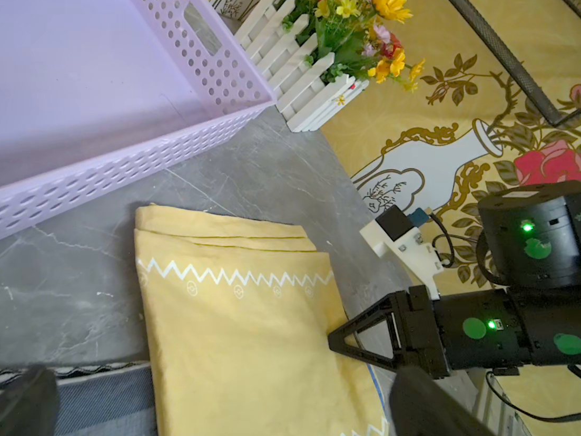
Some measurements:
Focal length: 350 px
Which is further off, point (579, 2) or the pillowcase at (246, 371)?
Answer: Point (579, 2)
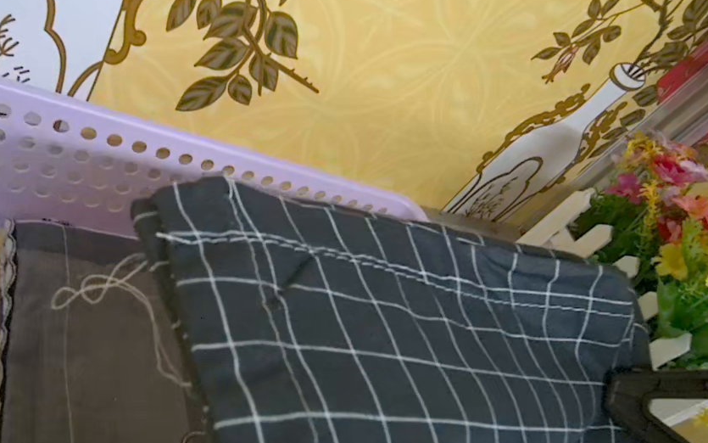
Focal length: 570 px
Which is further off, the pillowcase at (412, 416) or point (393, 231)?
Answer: Point (393, 231)
